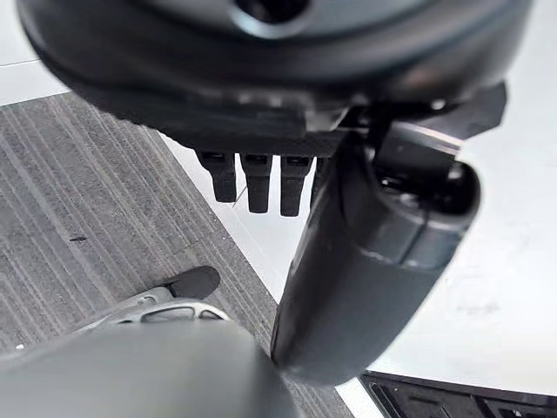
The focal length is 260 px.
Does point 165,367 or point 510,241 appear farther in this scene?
point 510,241

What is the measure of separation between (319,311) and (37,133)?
76.3 cm

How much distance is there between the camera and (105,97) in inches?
2.12

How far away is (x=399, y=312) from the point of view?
66mm

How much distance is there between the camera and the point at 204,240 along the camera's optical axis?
641 millimetres

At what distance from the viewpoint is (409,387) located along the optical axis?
41.3 cm

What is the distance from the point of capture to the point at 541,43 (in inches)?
5.63

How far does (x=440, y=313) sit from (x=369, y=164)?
1.008 feet

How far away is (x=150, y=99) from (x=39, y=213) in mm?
668

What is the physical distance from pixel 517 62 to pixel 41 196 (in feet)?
2.448

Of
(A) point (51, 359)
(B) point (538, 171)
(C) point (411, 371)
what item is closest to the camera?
(A) point (51, 359)

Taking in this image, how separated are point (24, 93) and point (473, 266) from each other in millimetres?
836

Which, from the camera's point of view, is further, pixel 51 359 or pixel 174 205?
pixel 174 205

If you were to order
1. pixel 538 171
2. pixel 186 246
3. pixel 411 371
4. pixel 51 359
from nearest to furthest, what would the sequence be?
pixel 51 359
pixel 538 171
pixel 411 371
pixel 186 246

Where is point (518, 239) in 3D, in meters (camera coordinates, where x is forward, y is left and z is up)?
(0.202, -0.176, -0.017)

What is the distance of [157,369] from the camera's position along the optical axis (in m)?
0.102

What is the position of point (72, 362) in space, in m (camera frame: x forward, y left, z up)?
(0.101, 0.083, -0.056)

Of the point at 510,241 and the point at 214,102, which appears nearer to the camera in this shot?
the point at 214,102

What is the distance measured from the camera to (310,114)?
0.056 metres

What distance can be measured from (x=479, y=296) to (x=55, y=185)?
747 mm

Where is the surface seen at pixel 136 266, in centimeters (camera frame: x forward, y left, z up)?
(57.0, 32.9, -10.3)

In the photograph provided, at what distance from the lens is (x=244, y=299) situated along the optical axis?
2.082 feet

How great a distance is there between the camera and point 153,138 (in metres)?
0.666
